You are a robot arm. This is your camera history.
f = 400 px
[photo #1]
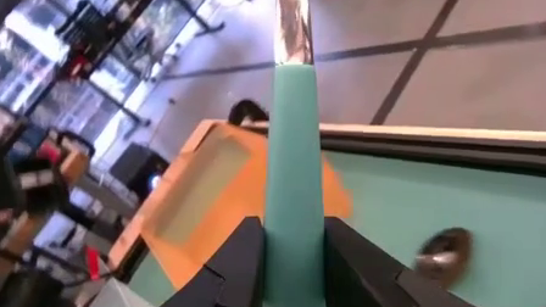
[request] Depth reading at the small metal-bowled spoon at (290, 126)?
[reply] about 11.0 centimetres
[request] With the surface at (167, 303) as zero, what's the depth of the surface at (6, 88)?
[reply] about 364.4 centimetres
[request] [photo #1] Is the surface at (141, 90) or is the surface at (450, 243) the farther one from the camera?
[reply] the surface at (141, 90)
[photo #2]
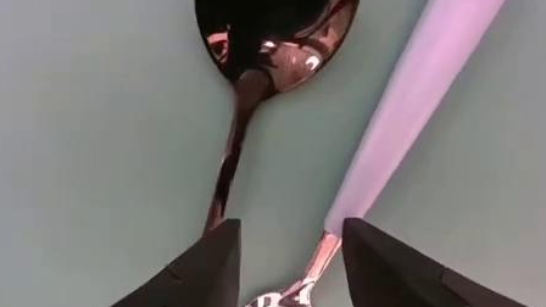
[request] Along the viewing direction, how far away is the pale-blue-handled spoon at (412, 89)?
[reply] about 10.2 centimetres
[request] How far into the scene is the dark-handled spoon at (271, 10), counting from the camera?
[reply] about 10.4 centimetres
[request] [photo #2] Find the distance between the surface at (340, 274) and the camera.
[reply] about 12.2 centimetres
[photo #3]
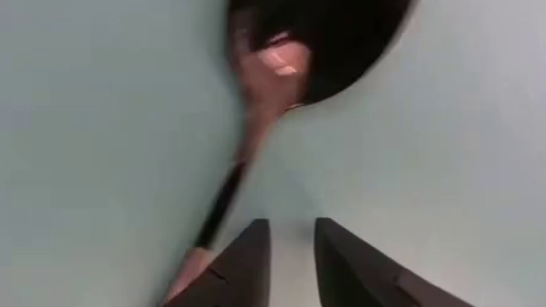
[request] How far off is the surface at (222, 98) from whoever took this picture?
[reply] about 9.4 centimetres
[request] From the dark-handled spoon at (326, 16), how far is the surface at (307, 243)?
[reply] about 5.8 centimetres
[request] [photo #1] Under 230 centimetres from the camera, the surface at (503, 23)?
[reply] yes
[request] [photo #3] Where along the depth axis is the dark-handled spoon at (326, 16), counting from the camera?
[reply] about 8.9 centimetres
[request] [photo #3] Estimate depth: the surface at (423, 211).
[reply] about 11.5 centimetres
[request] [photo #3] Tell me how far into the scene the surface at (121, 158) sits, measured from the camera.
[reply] about 9.3 centimetres
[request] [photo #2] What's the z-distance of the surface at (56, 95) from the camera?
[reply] about 11.5 centimetres
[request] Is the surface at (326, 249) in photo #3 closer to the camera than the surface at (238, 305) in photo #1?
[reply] no
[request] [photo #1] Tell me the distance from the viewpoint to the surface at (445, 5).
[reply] about 197.5 centimetres
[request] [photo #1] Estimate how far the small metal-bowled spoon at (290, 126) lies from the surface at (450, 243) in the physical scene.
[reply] about 22.4 centimetres
